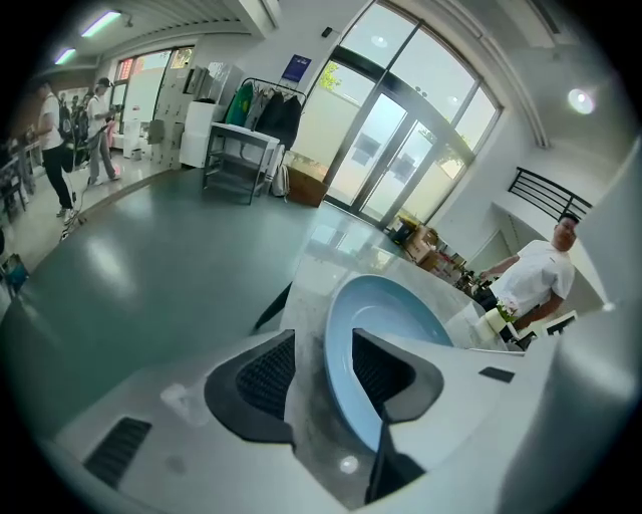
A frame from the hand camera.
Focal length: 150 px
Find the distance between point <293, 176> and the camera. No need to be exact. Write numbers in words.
two hundred sixteen centimetres
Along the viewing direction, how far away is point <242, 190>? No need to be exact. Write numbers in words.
one hundred eighty centimetres
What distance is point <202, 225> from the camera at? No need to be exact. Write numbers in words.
one hundred six centimetres
